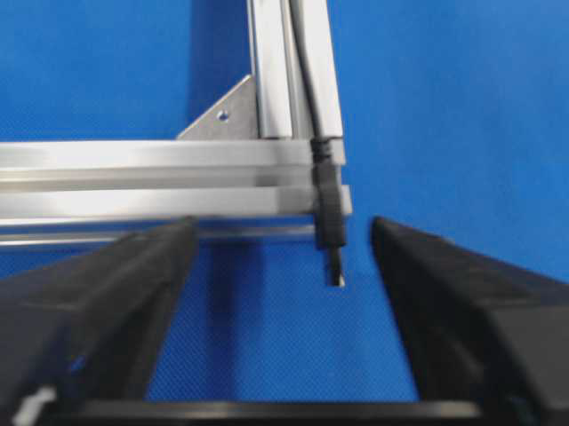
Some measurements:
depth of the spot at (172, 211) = 19 cm
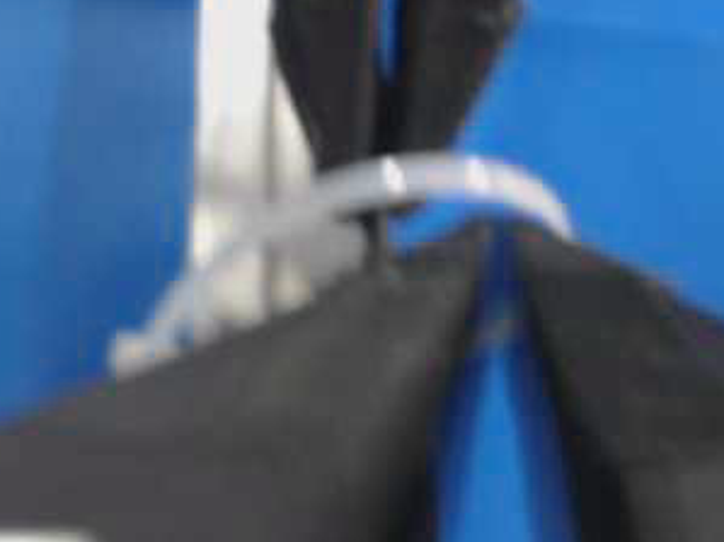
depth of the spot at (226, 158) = 25 cm
